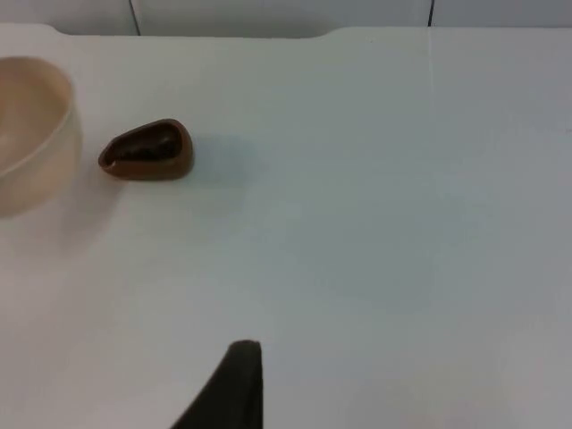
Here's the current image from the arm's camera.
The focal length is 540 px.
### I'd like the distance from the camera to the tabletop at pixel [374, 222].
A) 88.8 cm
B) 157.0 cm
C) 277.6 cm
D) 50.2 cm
D

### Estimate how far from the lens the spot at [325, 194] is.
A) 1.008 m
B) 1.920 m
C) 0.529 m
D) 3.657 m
C

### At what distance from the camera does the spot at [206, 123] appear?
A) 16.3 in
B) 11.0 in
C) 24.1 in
C

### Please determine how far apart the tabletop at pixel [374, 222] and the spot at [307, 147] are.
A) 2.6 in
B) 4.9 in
B

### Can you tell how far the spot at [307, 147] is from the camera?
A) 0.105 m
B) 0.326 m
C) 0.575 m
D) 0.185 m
C

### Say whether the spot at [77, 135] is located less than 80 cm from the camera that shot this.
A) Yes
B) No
A

